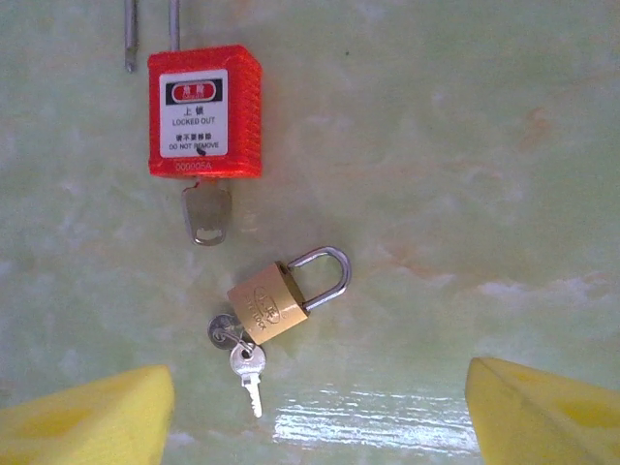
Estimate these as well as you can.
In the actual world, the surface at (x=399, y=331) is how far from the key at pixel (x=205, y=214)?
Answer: Approx. 0.087 m.
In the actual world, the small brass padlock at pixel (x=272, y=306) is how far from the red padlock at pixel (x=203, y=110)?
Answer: Approx. 0.076 m.
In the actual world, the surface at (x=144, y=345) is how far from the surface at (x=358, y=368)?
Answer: Approx. 0.097 m.
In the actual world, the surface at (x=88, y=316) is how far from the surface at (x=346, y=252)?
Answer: Approx. 0.126 m.
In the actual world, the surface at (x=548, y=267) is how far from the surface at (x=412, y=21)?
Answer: Approx. 0.101 m.
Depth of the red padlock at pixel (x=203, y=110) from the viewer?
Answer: Approx. 0.135 m.
